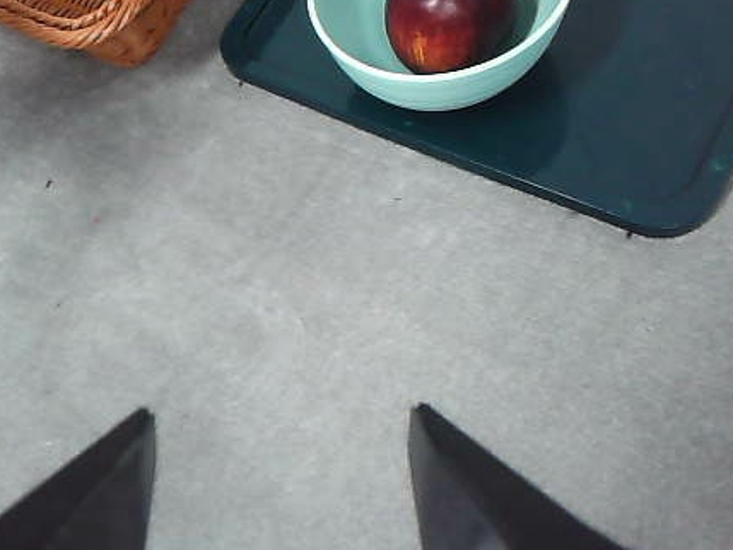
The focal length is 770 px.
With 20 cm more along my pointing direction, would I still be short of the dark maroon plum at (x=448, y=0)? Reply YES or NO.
YES.
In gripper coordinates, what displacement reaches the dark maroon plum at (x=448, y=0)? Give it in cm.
Right by 7.6 cm; up by 5.0 cm; forward by 25.8 cm.
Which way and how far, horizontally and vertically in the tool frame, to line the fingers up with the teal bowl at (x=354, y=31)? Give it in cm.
Right by 3.8 cm; up by 3.3 cm.
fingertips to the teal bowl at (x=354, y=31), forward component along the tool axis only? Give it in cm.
~29.7 cm.
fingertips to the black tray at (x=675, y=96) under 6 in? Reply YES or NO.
NO.
